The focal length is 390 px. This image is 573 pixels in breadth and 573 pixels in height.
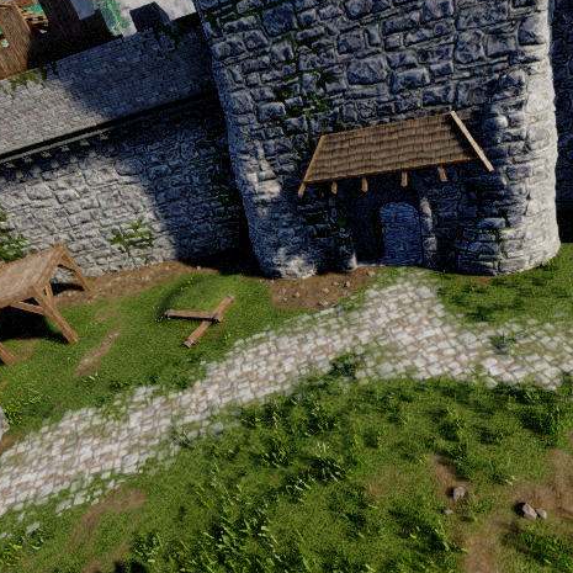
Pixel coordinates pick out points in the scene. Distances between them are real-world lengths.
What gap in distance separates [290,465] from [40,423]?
387 inches

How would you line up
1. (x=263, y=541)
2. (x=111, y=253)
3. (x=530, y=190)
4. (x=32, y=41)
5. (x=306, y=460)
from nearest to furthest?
(x=263, y=541) → (x=306, y=460) → (x=530, y=190) → (x=32, y=41) → (x=111, y=253)

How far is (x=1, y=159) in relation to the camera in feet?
58.2

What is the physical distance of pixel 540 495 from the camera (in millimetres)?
8692

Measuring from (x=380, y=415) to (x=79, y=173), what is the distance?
16.9 m

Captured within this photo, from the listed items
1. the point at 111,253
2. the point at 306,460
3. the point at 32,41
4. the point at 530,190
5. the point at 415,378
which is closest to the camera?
the point at 306,460

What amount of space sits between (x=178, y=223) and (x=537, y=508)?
1746 cm

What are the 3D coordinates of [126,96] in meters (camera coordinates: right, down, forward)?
(-6.56, -7.78, 15.80)

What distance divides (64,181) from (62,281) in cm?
636

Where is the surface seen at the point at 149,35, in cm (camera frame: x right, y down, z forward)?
(-515, -947, 1448)

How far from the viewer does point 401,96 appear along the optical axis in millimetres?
12417

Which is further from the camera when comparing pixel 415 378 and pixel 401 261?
pixel 401 261

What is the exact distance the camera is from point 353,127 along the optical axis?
13.4 meters

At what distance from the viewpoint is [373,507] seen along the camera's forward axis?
9.24m

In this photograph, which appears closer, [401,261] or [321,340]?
[321,340]

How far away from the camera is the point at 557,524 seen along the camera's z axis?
8.23 metres

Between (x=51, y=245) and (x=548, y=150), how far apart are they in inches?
887

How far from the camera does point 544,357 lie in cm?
1129

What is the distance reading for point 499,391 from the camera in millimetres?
10846

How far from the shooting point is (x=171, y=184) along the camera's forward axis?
1852 cm

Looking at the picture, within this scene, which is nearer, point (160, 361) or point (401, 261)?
point (160, 361)

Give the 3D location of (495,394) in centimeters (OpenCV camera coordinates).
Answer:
(561, 289, 1078)

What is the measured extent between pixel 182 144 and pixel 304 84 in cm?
687
